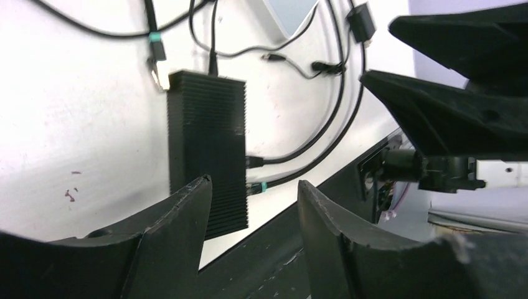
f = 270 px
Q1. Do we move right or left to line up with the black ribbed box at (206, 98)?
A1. left

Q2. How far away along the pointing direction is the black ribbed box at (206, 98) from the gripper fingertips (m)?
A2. 0.096 metres

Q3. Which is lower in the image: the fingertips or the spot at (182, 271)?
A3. the spot at (182, 271)

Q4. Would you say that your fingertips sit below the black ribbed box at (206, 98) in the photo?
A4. yes

